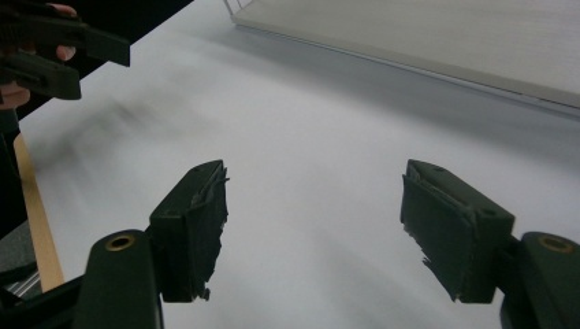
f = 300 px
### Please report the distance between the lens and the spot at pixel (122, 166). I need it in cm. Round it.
29 cm.

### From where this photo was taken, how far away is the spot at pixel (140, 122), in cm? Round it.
Roughly 32 cm.

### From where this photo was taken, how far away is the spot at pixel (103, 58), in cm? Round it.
Depth: 27 cm.

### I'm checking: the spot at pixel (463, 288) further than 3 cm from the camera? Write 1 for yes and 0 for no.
1

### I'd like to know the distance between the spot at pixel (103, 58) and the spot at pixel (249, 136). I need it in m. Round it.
Straight line: 0.15 m.

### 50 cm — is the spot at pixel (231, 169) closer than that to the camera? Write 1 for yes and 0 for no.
1

